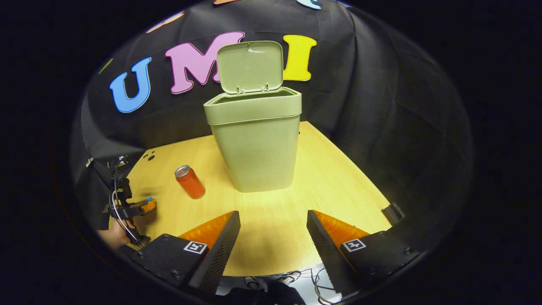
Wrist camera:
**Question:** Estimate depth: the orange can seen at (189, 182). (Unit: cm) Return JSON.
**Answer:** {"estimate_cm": 33.6}

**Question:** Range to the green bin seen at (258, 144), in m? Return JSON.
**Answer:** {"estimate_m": 0.287}

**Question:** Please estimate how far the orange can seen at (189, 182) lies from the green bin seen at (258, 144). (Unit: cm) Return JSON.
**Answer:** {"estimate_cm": 23.9}

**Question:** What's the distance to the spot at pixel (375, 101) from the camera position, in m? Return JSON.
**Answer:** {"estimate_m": 0.503}

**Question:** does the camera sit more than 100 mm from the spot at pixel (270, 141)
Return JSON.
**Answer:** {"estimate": true}

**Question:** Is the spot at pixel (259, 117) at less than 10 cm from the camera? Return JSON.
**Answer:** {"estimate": false}

